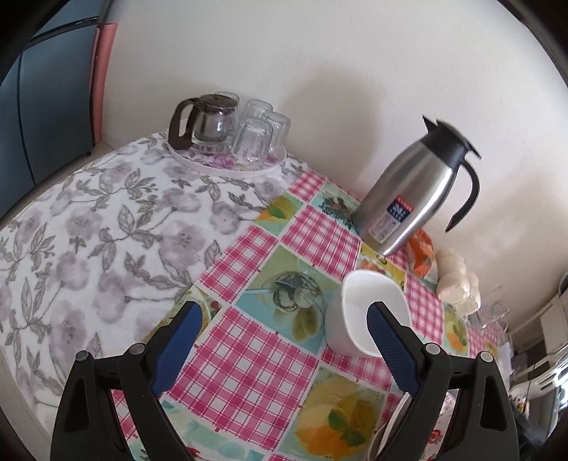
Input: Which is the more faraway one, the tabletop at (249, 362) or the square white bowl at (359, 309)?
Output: square white bowl
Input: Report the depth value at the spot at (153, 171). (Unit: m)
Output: 0.320
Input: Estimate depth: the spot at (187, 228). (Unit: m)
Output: 0.278
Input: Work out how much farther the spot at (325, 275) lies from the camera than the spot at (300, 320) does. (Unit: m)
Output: 0.056
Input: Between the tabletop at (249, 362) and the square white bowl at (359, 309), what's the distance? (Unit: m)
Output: 0.173
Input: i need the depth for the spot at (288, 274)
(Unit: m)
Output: 0.289
